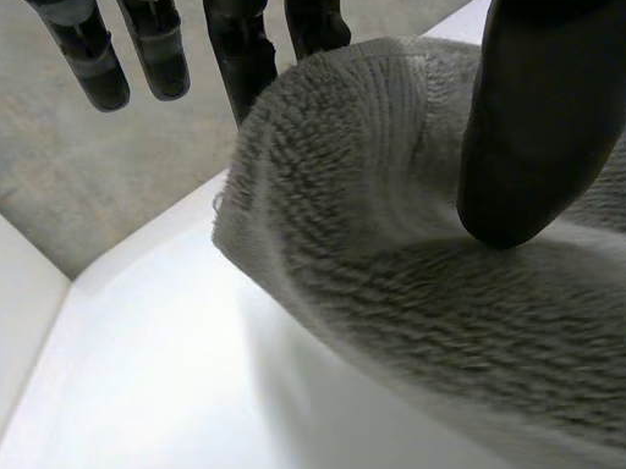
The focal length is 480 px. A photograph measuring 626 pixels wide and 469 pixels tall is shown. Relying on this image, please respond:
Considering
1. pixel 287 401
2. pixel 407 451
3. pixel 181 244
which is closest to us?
pixel 407 451

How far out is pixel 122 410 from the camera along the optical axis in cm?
31.7

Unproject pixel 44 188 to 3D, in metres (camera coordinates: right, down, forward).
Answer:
(-0.355, -0.061, 0.630)

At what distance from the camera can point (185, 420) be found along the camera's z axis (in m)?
0.270

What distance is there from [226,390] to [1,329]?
0.343 meters

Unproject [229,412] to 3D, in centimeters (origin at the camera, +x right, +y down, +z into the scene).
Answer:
(-4.4, 9.4, 25.4)

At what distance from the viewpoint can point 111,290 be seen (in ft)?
1.737

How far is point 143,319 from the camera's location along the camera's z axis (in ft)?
1.365

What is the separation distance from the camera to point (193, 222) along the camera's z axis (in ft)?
1.808

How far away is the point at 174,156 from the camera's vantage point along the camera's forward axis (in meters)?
0.654

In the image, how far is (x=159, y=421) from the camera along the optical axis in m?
0.283

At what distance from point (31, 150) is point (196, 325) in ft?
1.369

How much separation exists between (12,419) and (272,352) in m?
0.297

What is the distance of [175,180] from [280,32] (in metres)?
0.244

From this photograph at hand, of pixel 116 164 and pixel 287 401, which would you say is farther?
pixel 116 164

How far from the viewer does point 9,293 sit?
0.528 m

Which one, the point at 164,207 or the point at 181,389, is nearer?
the point at 181,389

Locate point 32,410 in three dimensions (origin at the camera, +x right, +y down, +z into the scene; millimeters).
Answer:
(-239, 151, 405)

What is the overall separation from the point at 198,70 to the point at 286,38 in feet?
0.402

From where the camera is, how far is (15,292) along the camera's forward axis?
1.774ft

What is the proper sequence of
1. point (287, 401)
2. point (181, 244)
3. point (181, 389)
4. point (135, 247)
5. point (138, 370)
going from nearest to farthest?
point (287, 401), point (181, 389), point (138, 370), point (181, 244), point (135, 247)

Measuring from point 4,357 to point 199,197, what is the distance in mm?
282
